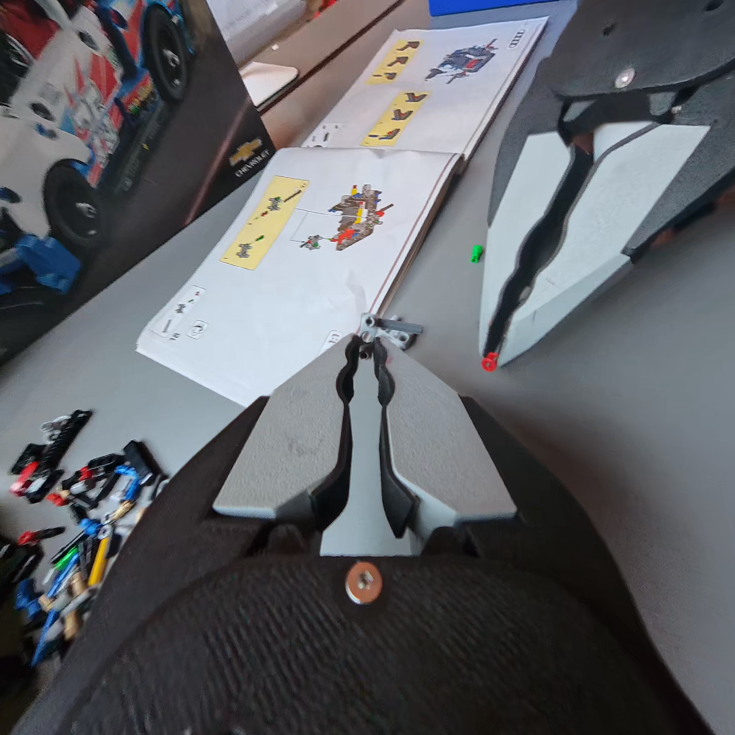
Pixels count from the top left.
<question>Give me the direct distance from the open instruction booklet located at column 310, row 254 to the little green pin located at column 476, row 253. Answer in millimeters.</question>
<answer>Approx. 132 millimeters.</answer>
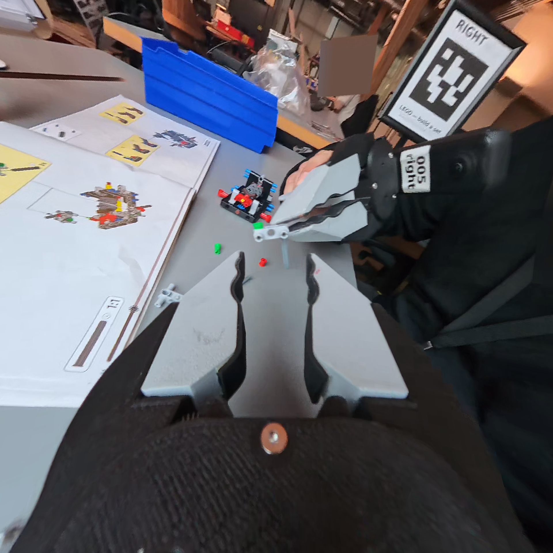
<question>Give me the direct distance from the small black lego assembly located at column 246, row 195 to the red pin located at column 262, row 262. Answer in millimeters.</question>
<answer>Approx. 114 millimeters.</answer>
